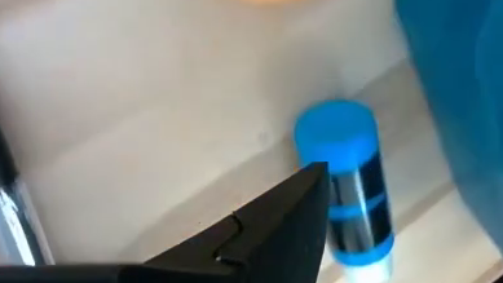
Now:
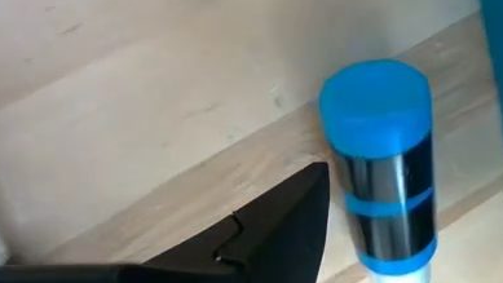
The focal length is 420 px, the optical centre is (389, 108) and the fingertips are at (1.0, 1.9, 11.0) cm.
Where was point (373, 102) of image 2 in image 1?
[332, 134]
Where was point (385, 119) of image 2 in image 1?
[342, 145]
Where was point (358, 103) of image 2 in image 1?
[322, 135]
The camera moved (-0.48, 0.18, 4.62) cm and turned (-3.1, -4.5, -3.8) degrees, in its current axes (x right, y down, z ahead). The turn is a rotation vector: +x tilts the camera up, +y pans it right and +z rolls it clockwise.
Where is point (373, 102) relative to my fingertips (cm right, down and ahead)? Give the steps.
In image 1: (332, 134)
Lens distortion: small
With the camera's turn undone = (332, 134) rotated by (3.1, 4.5, 3.8) degrees = (365, 108)
Shift in x = 365 - 373 = -8 px, too small to triangulate
Depth ≈ 11.8 cm
Right of the camera = (x - centre x) * depth / focal length = (373 - 389) * 11.8 / 420 = -0.4 cm
Down from the camera = (y - centre y) * depth / focal length = (102 - 108) * 11.8 / 420 = -0.2 cm
Offset = (right, down, depth) - fingertips = (-0.4, -0.2, 11.8) - (1.0, 1.9, 11.0) = (-1.4, -2.1, 0.8) cm
Between the fingers? maybe
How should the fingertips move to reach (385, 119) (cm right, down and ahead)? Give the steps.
In image 1: (342, 145)
Lens distortion: small
With the camera's turn undone = (342, 145) rotated by (3.1, 4.5, 3.8) degrees = (374, 120)
Shift in x = 374 - 385 = -11 px
Pixels from centre = 374 - 389 = -15 px
Depth = (focal length * move right - pixels from centre * move ahead) / shift = (420 * (-0.48) - (-15) * 4.62) / (-11) = (-201.6 - (-69.3)) / (-11) = -132.3 / (-11) = 12.0 cm
Right of the camera = (x - centre x) * depth / focal length = (385 - 389) * 12.0 / 420 = -0.1 cm
Down from the camera = (y - centre y) * depth / focal length = (119 - 108) * 12.0 / 420 = 0.3 cm
Offset = (right, down, depth) - fingertips = (-0.1, 0.3, 12.0) - (1.0, 1.9, 11.0) = (-1.1, -1.6, 1.0) cm
Between the fingers? no
